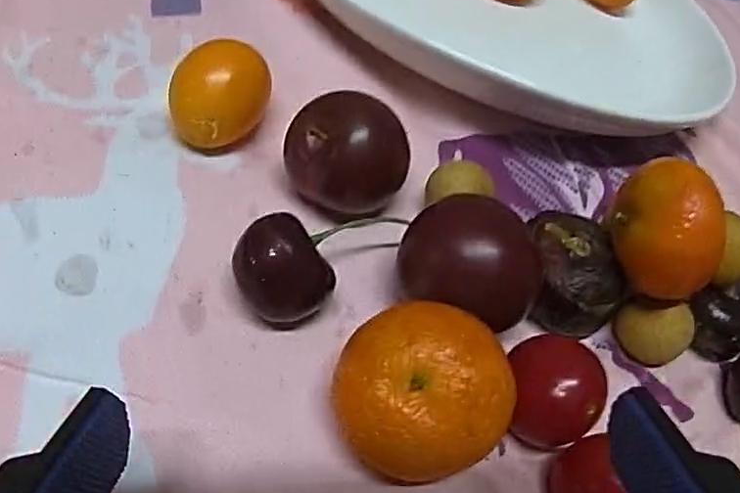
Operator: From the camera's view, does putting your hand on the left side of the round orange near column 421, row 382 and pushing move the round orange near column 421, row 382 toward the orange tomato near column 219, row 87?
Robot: no
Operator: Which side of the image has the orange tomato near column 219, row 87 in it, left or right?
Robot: left
